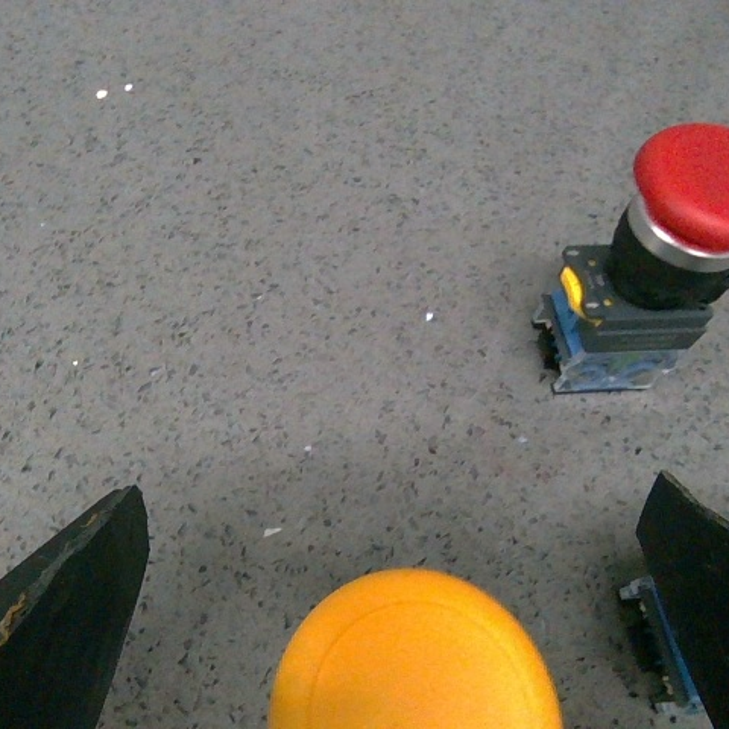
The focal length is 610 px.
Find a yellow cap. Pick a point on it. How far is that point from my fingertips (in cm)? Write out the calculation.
Where the fingertips would meet: pixel (382, 501), depth ≈ 10.2 cm
Yellow cap: pixel (415, 653), depth ≈ 7.8 cm
Ahead = object depth - fingertip depth = 7.8 - 10.2 = -2.4 cm
Right of the fingertips ≈ 0.2 cm
Down from the fingertips ≈ 1.5 cm
Straight-line distance = √(ahead² + right² + down²) = √((-2.4)² + 0.2² + 1.5²) = 2.8 cm
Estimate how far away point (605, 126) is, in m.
0.260
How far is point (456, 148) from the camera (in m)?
0.248
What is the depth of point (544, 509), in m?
0.168
